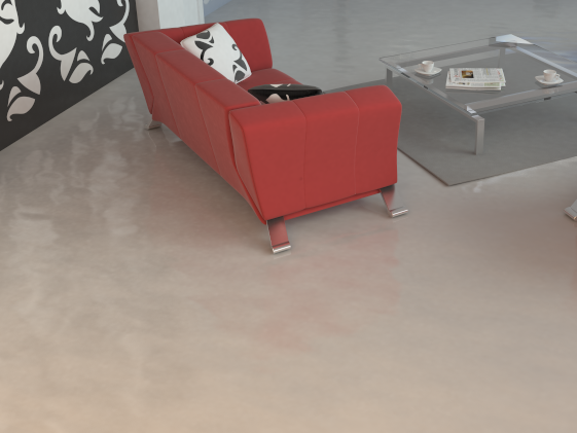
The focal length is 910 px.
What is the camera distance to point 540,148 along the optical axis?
5.57 metres

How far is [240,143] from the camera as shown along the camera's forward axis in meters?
4.42

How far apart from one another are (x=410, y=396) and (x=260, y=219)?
4.56 feet

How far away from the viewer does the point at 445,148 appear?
5.62m

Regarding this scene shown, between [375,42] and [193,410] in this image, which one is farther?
[375,42]

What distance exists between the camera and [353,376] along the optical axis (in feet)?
12.3

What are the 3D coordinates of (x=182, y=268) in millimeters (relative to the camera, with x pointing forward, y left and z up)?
(4529, 523, -257)

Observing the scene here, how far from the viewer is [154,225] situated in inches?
194

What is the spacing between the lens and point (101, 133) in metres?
6.07

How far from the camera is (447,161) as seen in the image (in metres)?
5.45

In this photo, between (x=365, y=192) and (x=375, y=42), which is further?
(x=375, y=42)

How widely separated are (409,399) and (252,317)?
34.0 inches

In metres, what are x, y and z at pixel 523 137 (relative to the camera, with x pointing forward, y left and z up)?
(5.72, -1.47, 0.50)

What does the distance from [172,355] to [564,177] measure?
2.58 m

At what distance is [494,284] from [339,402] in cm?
110

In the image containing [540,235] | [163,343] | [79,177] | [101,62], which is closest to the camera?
[163,343]

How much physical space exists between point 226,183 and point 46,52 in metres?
1.78

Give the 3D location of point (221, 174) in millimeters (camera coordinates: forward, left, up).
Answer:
(5020, 368, 233)

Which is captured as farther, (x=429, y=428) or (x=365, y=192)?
(x=365, y=192)

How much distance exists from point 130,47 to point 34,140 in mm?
958

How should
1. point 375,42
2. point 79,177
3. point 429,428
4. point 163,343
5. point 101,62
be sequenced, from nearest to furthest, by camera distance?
point 429,428, point 163,343, point 79,177, point 101,62, point 375,42

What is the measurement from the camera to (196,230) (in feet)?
15.9

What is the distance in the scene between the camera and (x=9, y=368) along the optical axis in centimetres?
389
